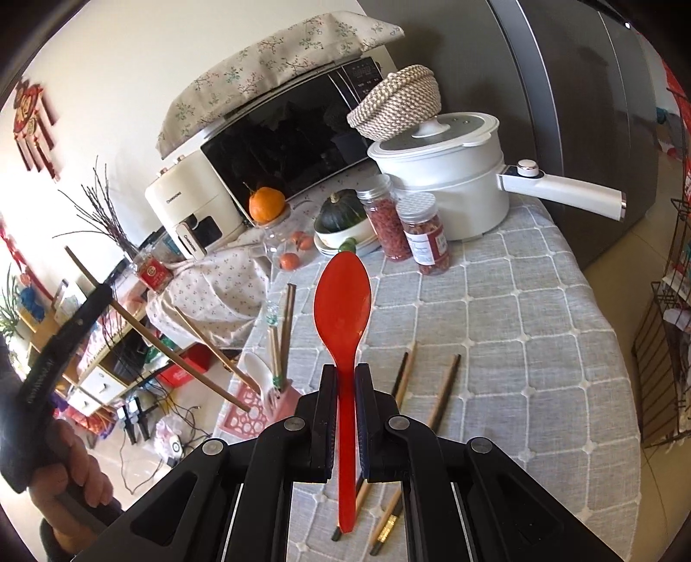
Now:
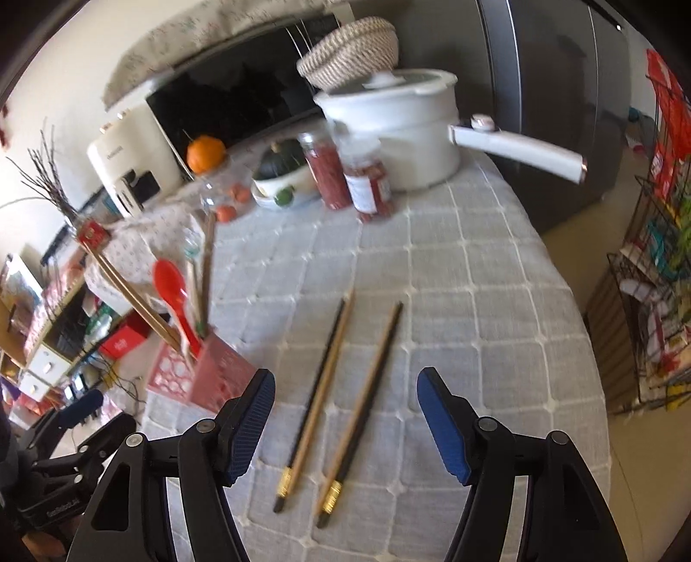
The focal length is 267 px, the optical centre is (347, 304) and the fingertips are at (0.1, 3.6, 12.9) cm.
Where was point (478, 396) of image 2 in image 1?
[524, 440]
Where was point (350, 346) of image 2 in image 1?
[413, 396]
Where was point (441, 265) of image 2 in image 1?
[496, 316]
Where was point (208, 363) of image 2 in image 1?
[283, 410]
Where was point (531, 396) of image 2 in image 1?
[572, 439]
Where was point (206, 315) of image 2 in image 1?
[284, 372]
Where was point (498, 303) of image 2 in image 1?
[547, 351]
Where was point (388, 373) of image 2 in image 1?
[445, 420]
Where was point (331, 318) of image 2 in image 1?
[395, 370]
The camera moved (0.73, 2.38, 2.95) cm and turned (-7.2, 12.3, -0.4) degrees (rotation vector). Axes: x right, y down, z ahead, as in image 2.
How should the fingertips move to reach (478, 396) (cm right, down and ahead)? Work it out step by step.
Match in image 1: (524, 440)
Lens distortion: too large to triangulate
Estimated depth ≈ 21.2 cm
Right of the camera ≈ 11.9 cm
Down from the camera ≈ 8.4 cm
Offset = (right, down, depth) - fingertips = (11.9, 8.4, 21.2) - (0.1, 3.6, 12.9) = (11.8, 4.8, 8.3) cm
If I closed now, would that point be between the fingertips? no
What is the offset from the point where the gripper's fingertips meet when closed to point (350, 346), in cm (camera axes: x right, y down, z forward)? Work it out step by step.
Match in image 1: (413, 396)
Lens distortion: too large to triangulate
Estimated depth ≈ 28.1 cm
Right of the camera = (x - centre x) · depth / focal length = (350 - 347) · 28.1 / 267 = 0.3 cm
Down from the camera = (y - centre y) · depth / focal length = (346 - 304) · 28.1 / 267 = 4.4 cm
Offset = (right, down, depth) - fingertips = (0.3, 4.4, 28.1) - (0.1, 3.6, 12.9) = (0.2, 0.8, 15.2) cm
If I closed now, would that point be between the fingertips? no
